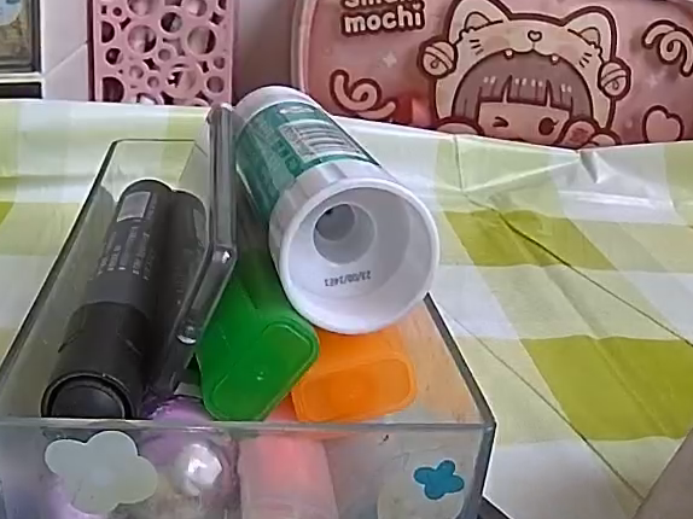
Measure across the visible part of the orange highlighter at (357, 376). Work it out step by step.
Real span ≈ 2.2 cm
Endpoints: (301, 378), (415, 374)
Span in the image = √((415 - 301)² + (378 - 374)²) = 114 px
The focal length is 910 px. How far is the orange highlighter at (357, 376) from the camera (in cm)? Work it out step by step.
Depth = focal length × real span / span in the image = 910 × 2.2 / 114 = 17.6 cm
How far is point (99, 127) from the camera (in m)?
0.339
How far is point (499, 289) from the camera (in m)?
0.283
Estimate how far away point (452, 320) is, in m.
0.261
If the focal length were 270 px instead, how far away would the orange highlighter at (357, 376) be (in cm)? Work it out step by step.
Depth = focal length × real span / span in the image = 270 × 2.2 / 114 = 5.2 cm
